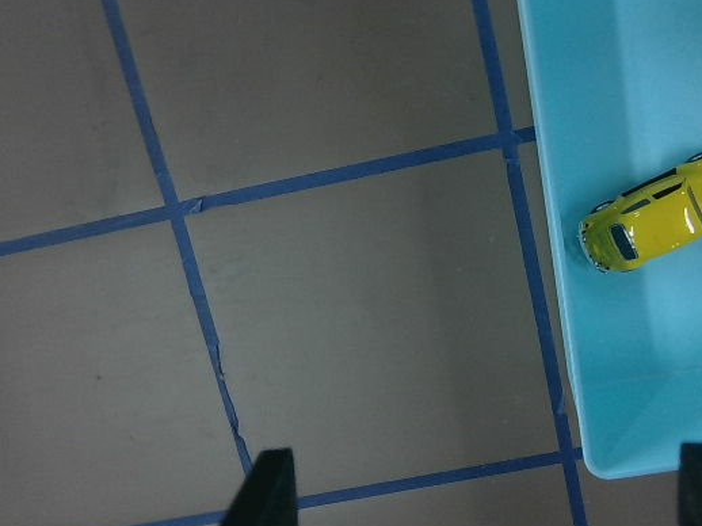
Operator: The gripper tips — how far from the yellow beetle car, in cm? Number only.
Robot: 28.3
